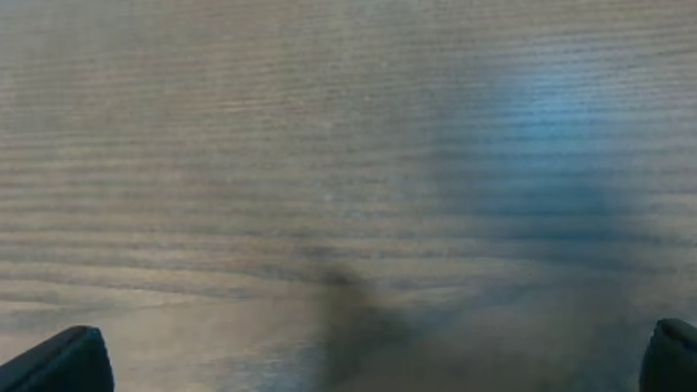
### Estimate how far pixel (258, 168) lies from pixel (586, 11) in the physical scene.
Roughly 14.2 cm.

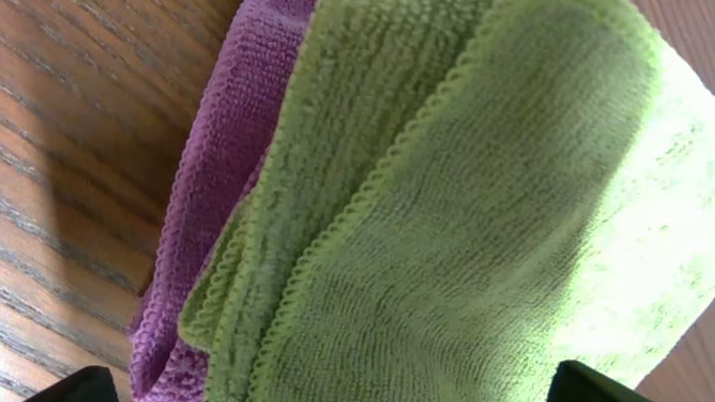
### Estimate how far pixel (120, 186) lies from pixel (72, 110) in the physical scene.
Roughly 2.4 cm.

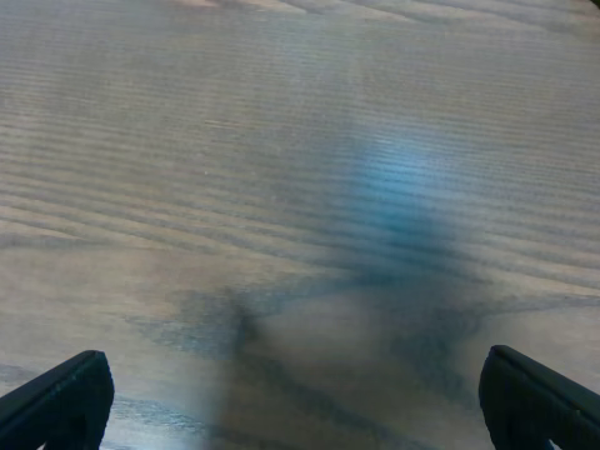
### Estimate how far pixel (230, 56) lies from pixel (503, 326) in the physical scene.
Roughly 21.4 cm.

